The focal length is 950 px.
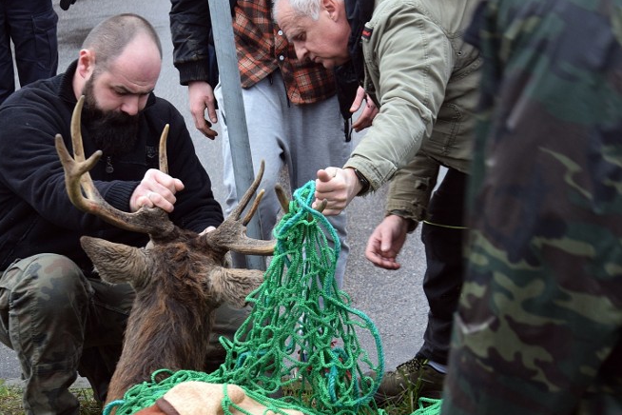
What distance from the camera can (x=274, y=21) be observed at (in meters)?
4.44

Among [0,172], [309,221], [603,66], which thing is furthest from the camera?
[0,172]

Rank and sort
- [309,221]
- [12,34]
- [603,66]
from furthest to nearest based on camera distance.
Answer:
[12,34]
[309,221]
[603,66]

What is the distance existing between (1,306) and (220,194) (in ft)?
11.1

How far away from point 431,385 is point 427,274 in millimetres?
509

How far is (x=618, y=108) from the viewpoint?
3.98 ft

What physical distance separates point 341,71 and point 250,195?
69 centimetres

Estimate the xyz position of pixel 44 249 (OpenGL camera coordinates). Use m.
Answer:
(-1.13, -0.18, -4.03)

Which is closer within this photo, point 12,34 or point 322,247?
point 322,247

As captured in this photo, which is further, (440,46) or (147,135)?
(147,135)

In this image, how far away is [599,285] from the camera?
126 centimetres

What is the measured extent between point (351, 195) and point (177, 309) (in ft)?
2.88

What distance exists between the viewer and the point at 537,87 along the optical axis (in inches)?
49.5

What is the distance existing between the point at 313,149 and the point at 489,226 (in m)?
3.39

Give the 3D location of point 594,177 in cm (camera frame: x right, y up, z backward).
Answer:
(37, 4, -123)

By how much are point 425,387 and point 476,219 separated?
2994mm

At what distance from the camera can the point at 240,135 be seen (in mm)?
3967

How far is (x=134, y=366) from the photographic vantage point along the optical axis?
3284 millimetres

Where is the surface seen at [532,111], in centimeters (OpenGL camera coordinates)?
(29, 13, -126)

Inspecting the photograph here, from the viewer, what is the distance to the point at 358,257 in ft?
20.3

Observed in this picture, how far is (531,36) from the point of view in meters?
1.27

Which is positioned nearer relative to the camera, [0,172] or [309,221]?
[309,221]

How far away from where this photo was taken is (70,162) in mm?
3568
